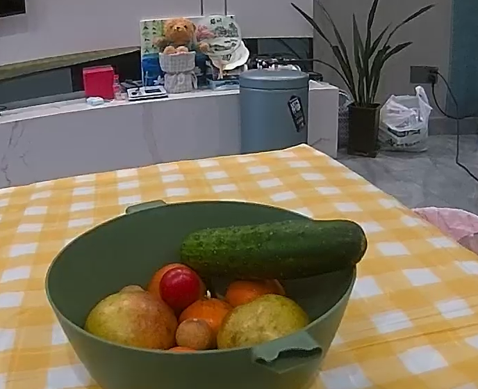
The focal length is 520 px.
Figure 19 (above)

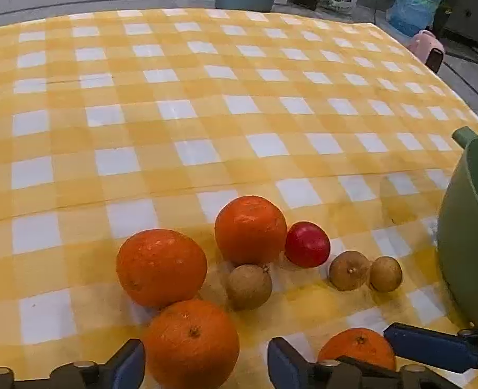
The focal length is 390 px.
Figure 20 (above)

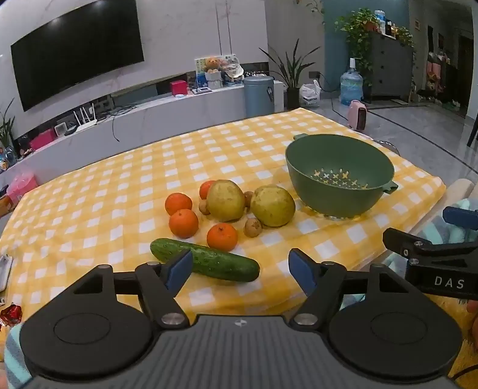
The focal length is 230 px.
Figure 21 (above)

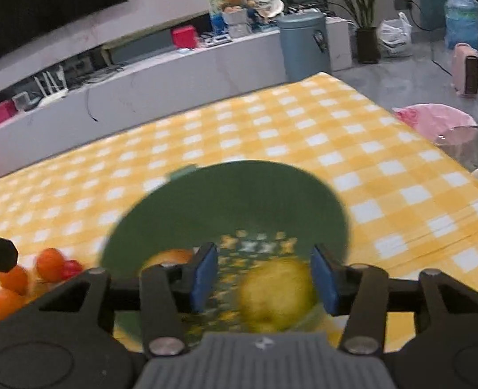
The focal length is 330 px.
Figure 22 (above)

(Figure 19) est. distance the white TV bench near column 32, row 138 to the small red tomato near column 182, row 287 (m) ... 1.7
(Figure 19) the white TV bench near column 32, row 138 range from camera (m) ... 1.8
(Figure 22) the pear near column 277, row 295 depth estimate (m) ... 0.2
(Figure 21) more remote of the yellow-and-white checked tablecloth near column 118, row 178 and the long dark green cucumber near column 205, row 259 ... yellow-and-white checked tablecloth
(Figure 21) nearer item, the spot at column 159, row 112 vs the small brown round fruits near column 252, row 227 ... small brown round fruits near column 252, row 227
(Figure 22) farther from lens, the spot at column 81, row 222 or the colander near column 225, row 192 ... spot at column 81, row 222
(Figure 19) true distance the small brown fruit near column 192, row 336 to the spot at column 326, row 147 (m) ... 1.9
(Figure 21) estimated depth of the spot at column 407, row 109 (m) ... 2.3
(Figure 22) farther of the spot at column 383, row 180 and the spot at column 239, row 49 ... spot at column 239, row 49
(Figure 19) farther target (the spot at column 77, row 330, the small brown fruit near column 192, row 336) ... small brown fruit near column 192, row 336
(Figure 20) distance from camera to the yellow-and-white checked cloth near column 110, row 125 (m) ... 0.3
